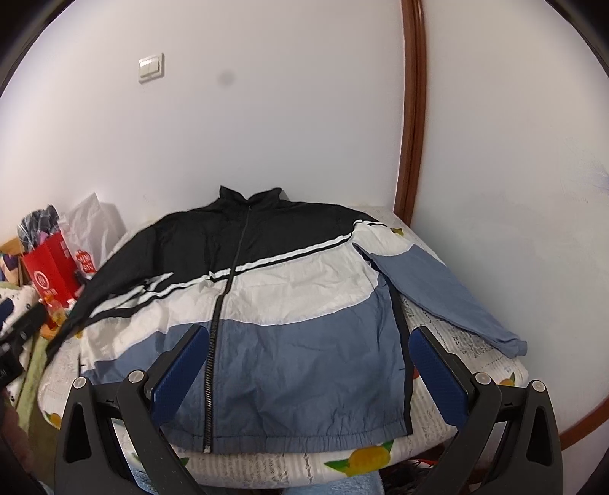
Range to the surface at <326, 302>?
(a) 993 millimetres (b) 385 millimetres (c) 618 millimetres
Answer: b
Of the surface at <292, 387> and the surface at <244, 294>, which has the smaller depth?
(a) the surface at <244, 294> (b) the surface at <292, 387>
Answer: b
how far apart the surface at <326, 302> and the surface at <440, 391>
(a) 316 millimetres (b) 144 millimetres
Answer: a
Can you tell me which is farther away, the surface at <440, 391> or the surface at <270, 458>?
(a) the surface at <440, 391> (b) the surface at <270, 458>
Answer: b
